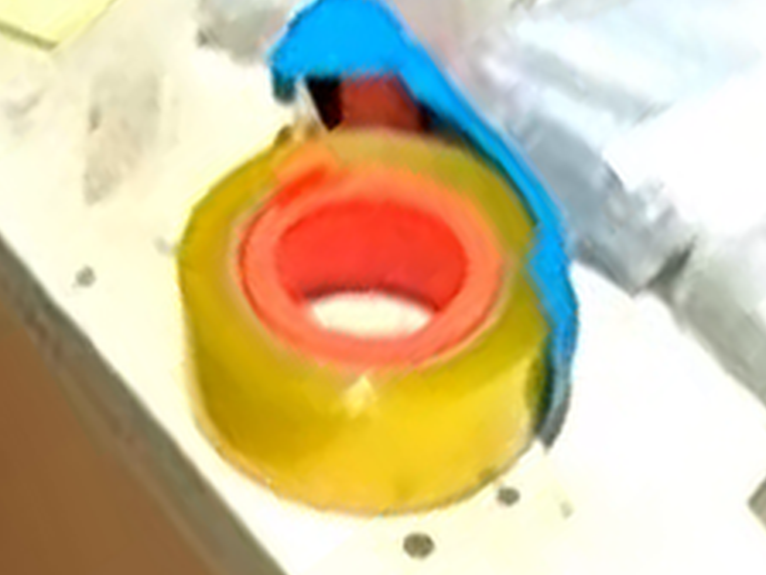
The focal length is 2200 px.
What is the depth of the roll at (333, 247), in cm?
65.5
